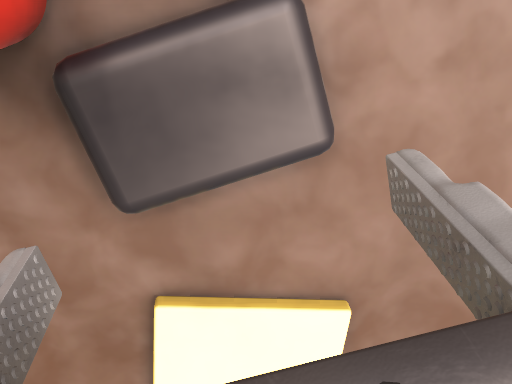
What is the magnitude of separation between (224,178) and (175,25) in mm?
80

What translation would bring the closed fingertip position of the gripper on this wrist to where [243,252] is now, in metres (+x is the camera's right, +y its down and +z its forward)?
(0.004, 0.028, 0.152)

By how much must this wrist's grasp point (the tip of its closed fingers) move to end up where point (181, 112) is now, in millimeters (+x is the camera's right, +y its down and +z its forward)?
(-25, -50, 84)

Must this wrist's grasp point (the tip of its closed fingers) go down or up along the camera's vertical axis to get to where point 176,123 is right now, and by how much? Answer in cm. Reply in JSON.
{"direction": "up", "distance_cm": 4.5}

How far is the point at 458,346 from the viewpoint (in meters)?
0.060

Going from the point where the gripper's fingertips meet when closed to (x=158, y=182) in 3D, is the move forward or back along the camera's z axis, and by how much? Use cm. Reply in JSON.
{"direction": "forward", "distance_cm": 9.9}

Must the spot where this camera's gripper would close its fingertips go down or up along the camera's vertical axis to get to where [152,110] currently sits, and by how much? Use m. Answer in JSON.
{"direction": "up", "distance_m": 0.051}

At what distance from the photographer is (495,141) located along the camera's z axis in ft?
0.940

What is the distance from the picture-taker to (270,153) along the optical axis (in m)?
0.250

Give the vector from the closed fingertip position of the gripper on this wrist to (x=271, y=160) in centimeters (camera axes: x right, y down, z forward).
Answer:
(2.0, -2.8, 10.0)

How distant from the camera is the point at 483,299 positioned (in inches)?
3.85

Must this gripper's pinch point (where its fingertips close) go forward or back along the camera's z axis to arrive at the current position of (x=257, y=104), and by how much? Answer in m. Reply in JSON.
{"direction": "forward", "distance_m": 0.086}

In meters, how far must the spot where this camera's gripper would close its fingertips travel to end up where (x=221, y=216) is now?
0.140

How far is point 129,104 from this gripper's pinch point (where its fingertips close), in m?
0.108

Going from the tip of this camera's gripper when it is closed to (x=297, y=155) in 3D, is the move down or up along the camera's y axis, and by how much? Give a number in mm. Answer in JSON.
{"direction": "up", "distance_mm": 30}

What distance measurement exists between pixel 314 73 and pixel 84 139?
120 mm

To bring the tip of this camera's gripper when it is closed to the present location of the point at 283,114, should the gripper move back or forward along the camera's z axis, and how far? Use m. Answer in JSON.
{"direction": "forward", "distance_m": 0.089}

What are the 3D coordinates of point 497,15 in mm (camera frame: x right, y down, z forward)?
(129, -94, 255)

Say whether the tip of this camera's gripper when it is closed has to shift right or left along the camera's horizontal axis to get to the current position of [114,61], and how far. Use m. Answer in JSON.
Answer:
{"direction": "left", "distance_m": 0.055}

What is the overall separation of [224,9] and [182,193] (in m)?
0.096
